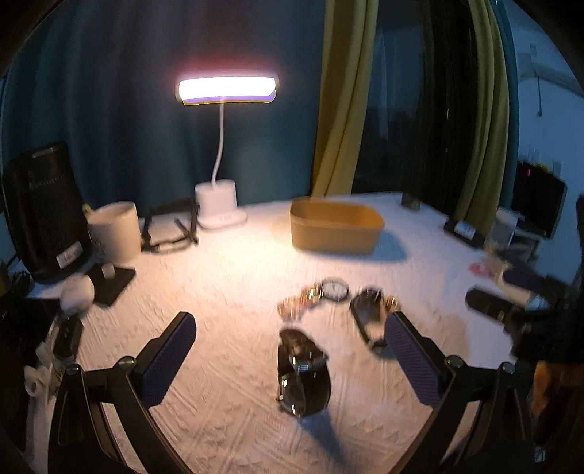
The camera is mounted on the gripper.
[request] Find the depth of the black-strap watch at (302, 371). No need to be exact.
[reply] It's roughly 132 mm from the lens.
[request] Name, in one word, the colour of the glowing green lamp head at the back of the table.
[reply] White
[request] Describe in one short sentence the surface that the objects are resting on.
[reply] They are resting on a pale, light-coloured tabletop.
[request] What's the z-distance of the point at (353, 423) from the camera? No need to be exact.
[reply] Depth: 143 mm.
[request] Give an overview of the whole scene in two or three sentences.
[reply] A pale table holds several dark, strap-like items that look like watches, along with a tan container and a lit desk lamp toward the back. Two dark gripper fingers reach in from the bottom of the view, and other dark equipment stands at the left and right edges. Dark blue and yellowish curtains hang behind the table.
